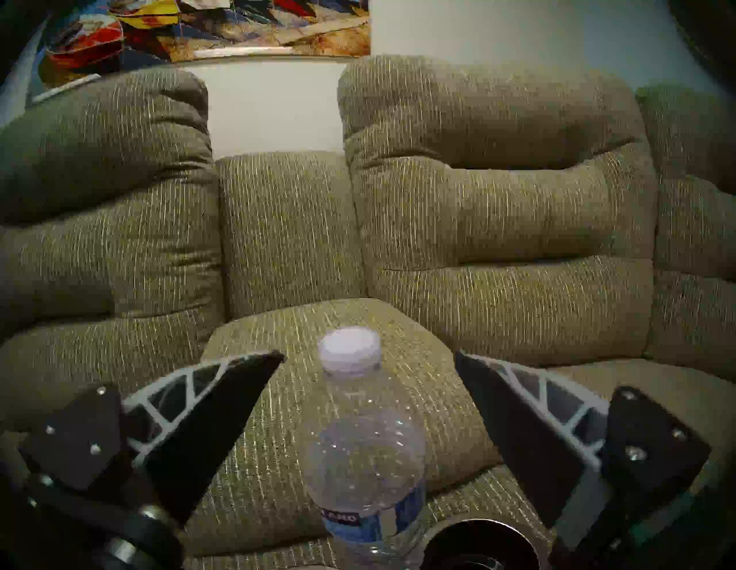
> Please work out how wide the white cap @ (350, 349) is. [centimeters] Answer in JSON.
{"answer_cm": 2.8}
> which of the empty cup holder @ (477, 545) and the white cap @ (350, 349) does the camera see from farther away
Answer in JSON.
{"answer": "empty cup holder"}
